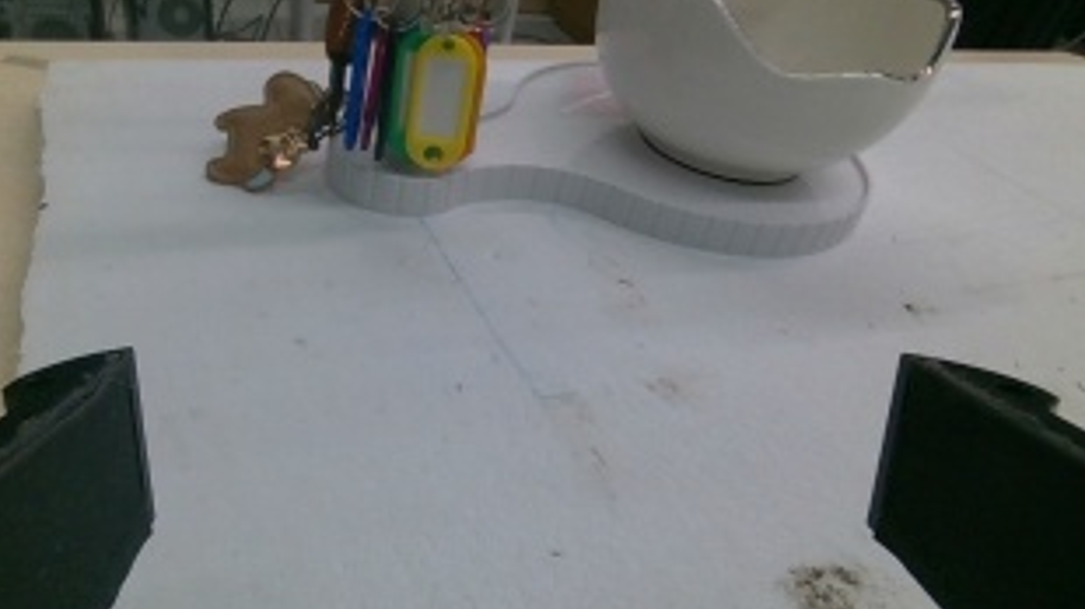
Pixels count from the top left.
True or false: from the camera, it is false that the yellow tag @ (446,61) is right of the brown gingerbread-shaped charm?
Answer:
false
If the arm reached for the image centre instead of the brown gingerbread-shaped charm, which way would it need to shift to reach the brown gingerbread-shaped charm, left or right?
Answer:
left
